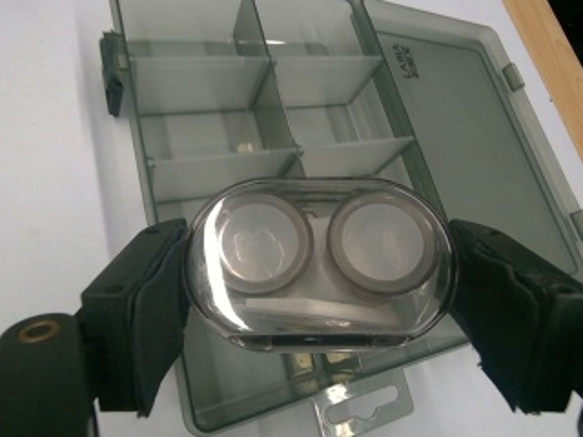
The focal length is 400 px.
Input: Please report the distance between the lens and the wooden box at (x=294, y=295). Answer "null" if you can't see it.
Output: null
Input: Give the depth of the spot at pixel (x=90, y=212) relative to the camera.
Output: ~0.177 metres
